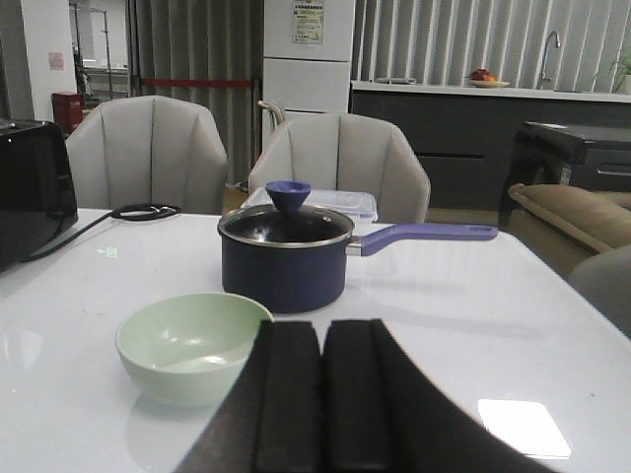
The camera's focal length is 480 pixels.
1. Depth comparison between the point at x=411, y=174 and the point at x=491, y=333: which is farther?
point at x=411, y=174
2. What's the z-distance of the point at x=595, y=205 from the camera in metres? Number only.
1.37
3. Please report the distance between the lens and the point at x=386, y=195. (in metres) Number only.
1.34
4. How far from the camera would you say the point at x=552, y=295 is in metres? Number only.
0.67
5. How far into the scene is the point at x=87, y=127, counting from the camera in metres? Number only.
1.47
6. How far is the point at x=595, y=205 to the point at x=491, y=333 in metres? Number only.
1.02
